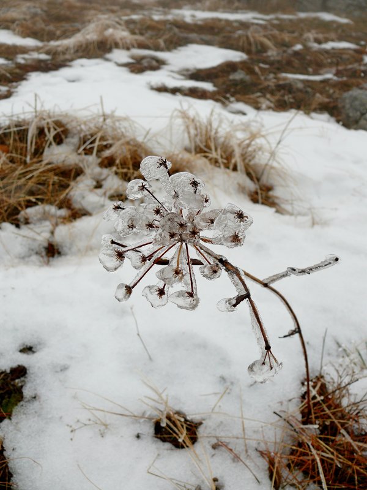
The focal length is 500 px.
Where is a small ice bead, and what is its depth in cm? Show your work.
Position in the image: (263, 370)
Opposite edges: (248, 372), (281, 367)
Span in the image = √((281 - 248)² + (372 - 367)²) = 33 px
Physical span ≈ 1.4 cm
Depth = focal length · physical span / span in the image = 500 · 1.4 / 33 = 21.2 cm
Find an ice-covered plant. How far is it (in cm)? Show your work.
Position in the image: (180, 242)
Opposite edges: (128, 184), (281, 365)
Span in the image = √((281 - 128)² + (365 - 184)²) = 237 px
Physical span ≈ 10.3 cm
Depth = focal length · physical span / span in the image = 500 · 10.3 / 237 = 21.7 cm
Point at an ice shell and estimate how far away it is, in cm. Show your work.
Position in the image: (186, 182)
Opposite edges: (170, 179), (203, 186)
Span in the image = √((203 - 170)² + (186 - 179)²) = 34 px
Physical span ≈ 1.4 cm
Depth = focal length · physical span / span in the image = 500 · 1.4 / 34 = 20.6 cm
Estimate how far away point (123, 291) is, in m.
0.219
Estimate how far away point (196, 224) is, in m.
0.212
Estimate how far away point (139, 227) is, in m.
0.217
